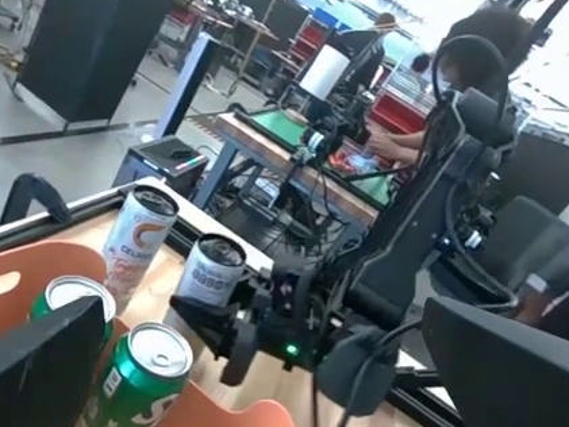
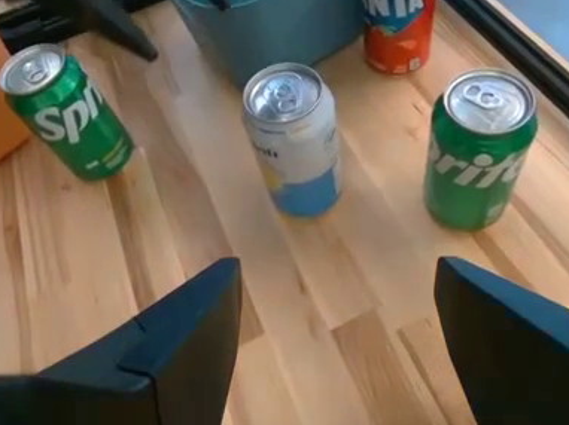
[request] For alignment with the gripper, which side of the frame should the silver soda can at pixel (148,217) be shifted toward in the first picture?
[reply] Right.
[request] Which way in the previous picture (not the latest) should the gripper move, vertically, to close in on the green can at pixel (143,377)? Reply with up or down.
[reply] Down.
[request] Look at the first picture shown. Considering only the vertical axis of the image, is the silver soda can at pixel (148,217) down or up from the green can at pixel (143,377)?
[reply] Up.
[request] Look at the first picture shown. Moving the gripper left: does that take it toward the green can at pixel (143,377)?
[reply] Yep.
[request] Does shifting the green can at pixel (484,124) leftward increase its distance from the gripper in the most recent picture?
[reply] Nope.
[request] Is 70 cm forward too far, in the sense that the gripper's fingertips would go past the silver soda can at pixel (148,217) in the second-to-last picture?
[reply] Yep.
